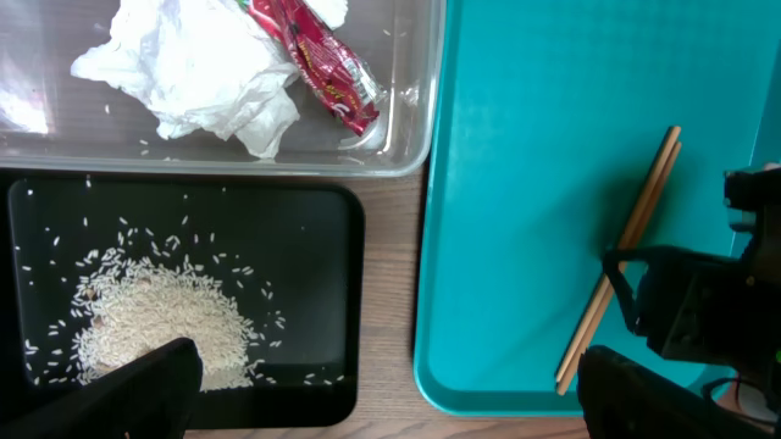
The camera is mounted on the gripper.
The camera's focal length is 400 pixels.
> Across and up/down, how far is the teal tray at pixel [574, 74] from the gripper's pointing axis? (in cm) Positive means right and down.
(14.6, -3.9)
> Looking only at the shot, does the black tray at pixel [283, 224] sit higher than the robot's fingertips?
yes
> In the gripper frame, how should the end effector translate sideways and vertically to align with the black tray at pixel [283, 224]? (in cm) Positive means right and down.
(-8.4, 6.7)
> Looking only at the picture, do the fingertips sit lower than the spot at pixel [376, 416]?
no
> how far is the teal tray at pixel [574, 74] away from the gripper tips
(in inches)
12.0
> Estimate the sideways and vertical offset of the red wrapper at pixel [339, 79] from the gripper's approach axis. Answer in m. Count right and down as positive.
(-0.035, -0.040)
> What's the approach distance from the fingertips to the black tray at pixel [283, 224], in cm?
20.7
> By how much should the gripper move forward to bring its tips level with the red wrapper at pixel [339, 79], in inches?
8.3
